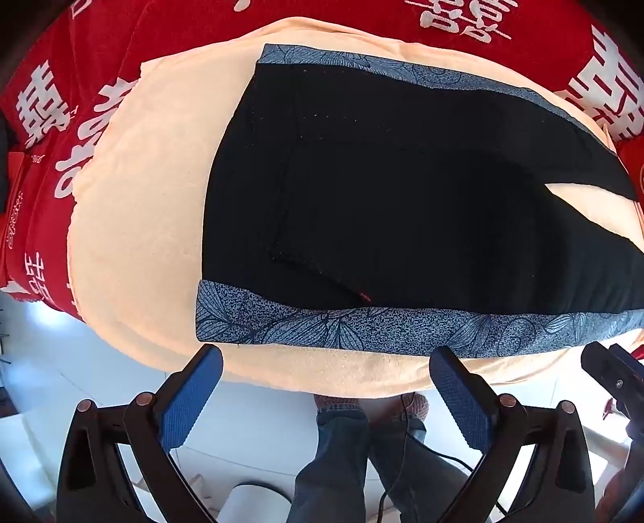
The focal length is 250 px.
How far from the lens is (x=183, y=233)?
0.664 feet

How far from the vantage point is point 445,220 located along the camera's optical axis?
0.195 meters

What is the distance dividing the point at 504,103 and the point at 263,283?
374 mm

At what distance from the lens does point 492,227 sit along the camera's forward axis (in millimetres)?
185

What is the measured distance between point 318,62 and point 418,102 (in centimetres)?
13.5

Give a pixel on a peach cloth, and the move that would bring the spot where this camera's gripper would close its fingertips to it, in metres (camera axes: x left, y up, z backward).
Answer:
(141,241), offset (0.186, 0.068, -0.072)

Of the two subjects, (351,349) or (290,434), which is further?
(290,434)

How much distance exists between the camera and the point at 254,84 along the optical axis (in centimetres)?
21.7

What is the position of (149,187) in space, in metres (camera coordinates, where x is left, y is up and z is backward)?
(0.188, 0.093, -0.207)

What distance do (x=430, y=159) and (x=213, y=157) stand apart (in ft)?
0.694

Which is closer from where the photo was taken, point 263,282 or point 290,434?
point 263,282

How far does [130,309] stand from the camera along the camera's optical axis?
0.202 meters

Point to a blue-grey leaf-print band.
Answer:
(362, 328)

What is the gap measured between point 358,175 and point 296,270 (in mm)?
96

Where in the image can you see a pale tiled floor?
(60, 381)

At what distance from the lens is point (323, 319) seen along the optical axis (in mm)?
175

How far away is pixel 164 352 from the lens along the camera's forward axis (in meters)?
0.208

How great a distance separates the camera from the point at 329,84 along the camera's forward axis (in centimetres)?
21.8

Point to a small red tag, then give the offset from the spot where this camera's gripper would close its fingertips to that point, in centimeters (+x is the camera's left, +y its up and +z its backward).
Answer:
(364, 295), offset (-3.2, 1.8, -5.7)

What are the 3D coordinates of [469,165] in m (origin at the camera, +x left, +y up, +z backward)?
(-0.146, 0.109, -0.199)
